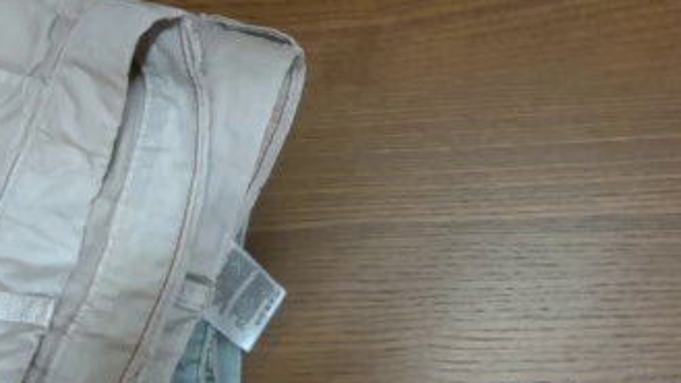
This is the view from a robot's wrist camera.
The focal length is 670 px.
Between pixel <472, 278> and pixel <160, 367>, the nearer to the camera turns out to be pixel <160, 367>.
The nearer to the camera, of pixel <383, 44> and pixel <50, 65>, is pixel <50, 65>.
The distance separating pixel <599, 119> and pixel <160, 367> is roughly 28 centimetres.
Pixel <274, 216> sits 38 centimetres from the camera.
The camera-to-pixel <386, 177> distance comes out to 39 centimetres.
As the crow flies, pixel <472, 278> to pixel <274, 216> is 12 centimetres.
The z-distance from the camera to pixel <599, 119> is 39 centimetres.
